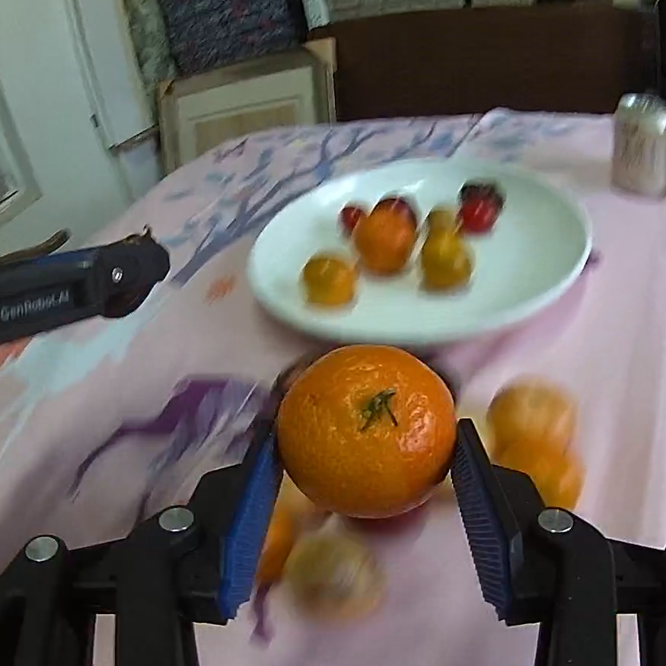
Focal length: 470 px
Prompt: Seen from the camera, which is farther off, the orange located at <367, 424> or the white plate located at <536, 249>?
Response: white plate

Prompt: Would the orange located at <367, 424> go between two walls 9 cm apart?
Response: yes

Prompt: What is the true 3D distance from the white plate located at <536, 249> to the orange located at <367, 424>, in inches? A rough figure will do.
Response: 11

